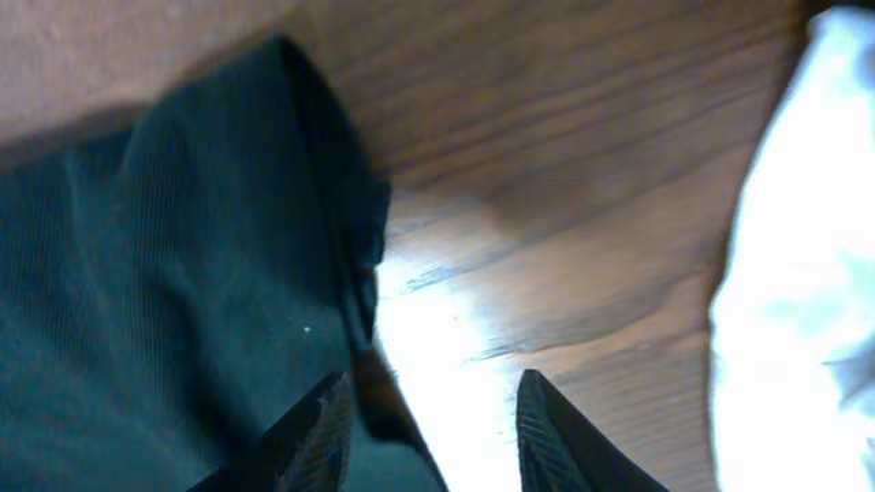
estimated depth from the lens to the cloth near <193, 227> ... 12 cm
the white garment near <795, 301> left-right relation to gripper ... Right
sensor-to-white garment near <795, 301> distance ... 13 cm
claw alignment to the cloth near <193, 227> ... 7 cm left / 2 cm up
